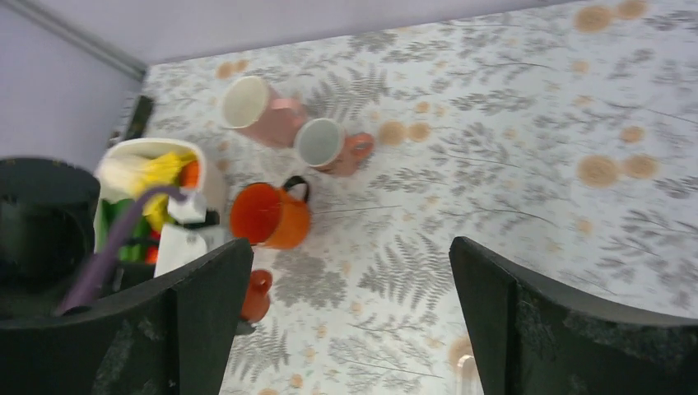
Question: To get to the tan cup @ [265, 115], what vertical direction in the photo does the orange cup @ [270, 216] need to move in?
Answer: up

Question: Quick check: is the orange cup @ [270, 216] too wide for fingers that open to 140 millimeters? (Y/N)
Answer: N

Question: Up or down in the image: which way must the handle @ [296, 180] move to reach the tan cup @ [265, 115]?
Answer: up

